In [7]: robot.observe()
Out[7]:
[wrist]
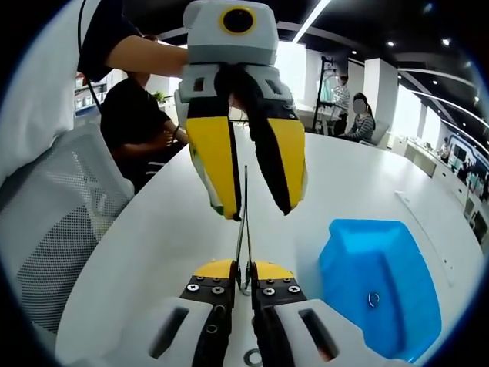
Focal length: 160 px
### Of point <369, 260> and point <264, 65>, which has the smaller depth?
Point <264, 65>

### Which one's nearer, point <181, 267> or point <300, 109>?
Point <181, 267>

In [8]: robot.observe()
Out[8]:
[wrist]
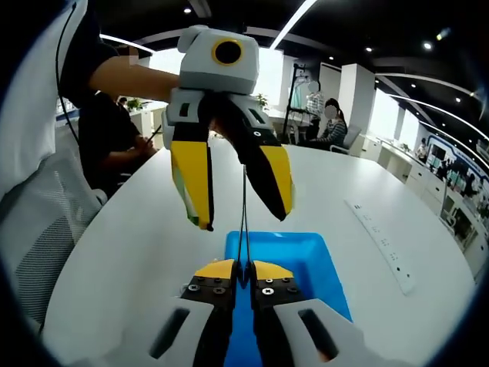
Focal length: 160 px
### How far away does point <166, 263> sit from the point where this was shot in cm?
About 18.3 centimetres

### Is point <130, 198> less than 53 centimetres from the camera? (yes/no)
Yes

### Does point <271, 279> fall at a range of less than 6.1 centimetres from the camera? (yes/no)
No

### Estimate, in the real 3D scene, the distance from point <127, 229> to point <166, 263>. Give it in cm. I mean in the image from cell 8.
About 10.5 centimetres

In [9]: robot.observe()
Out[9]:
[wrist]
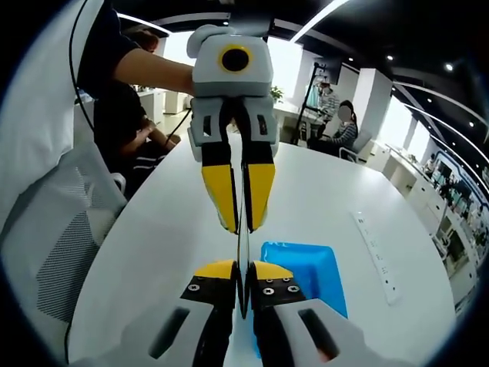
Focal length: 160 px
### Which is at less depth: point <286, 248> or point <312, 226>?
Point <286, 248>

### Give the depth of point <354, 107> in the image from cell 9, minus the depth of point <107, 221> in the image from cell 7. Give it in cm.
298.8 centimetres

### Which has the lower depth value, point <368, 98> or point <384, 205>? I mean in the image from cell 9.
Point <384, 205>

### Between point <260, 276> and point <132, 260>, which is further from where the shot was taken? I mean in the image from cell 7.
Point <132, 260>

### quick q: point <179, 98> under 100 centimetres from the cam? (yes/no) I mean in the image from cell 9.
No

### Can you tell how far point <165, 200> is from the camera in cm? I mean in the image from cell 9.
About 31.9 centimetres

